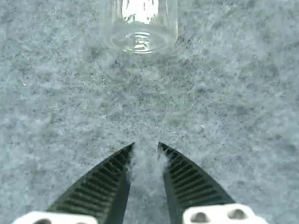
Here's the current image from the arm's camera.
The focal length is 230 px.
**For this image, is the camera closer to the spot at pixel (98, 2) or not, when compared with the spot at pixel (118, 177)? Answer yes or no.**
No

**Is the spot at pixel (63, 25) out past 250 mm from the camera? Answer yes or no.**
No

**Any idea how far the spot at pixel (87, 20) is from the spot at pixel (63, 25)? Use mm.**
17 mm

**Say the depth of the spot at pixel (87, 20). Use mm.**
148 mm

